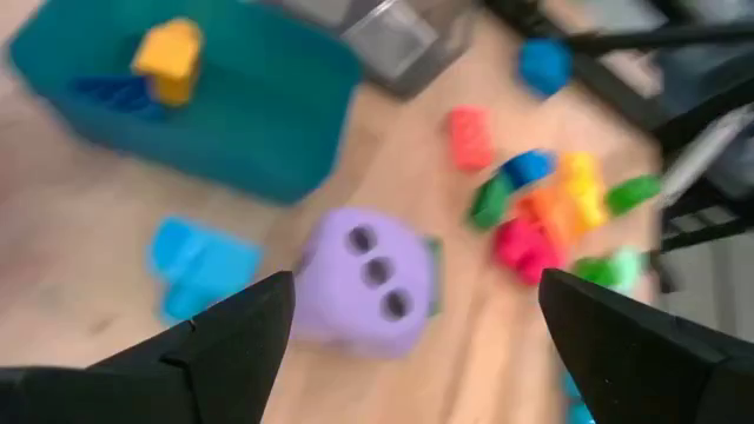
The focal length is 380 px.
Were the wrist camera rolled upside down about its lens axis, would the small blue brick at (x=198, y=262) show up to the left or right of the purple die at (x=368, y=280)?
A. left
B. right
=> B
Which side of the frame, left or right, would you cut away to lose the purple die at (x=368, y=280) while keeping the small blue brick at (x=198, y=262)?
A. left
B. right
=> B
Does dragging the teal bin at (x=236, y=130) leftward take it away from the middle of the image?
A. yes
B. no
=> A
